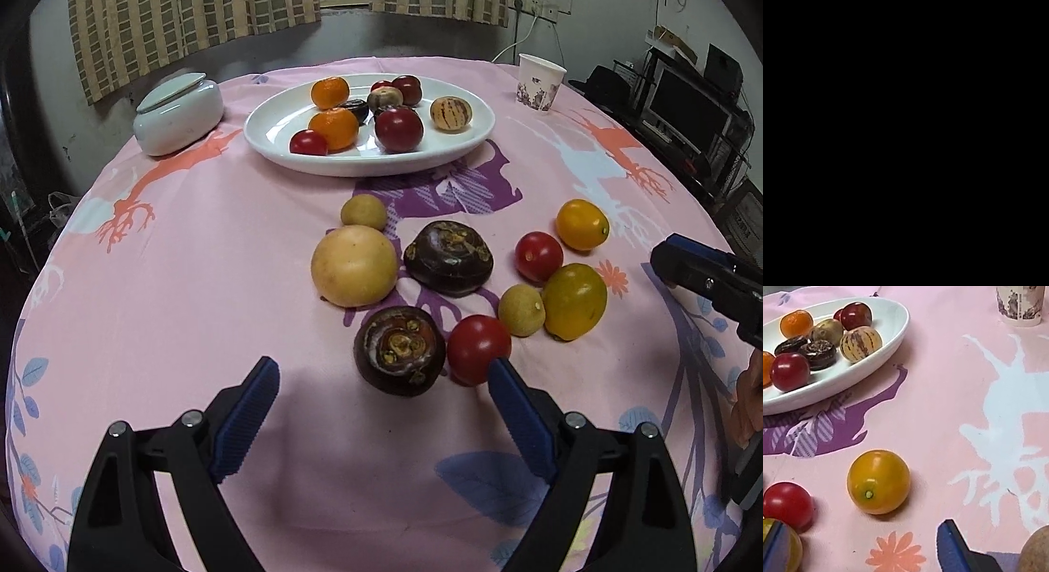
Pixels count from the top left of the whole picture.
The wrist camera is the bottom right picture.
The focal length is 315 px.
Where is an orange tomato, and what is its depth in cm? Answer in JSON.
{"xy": [878, 481], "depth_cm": 17.1}
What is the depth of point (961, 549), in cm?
9.8
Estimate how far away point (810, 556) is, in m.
0.18
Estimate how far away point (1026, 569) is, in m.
0.12
